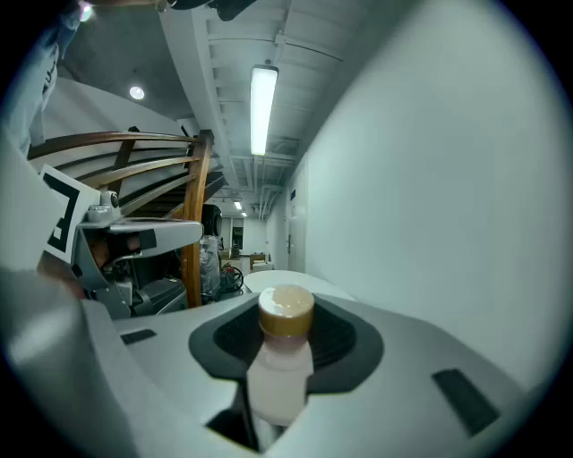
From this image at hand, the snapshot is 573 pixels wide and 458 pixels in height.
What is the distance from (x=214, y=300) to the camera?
52.06 inches

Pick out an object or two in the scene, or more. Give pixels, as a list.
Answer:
- small bottle (278,371)
